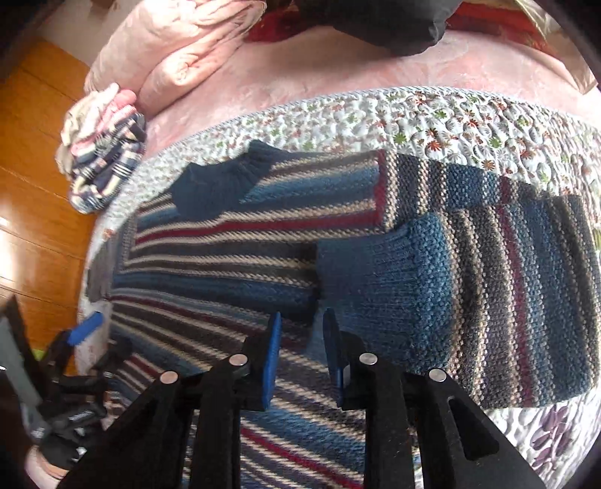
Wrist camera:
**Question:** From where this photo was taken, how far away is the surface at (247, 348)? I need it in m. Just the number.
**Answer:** 0.088

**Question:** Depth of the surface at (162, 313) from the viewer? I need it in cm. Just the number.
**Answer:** 25.4

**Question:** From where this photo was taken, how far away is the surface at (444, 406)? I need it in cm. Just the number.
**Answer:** 4.8

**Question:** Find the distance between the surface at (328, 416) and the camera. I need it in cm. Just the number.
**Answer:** 14.9

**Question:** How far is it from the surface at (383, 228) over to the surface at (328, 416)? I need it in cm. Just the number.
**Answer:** 15.6

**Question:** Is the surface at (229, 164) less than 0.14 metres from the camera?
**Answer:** no

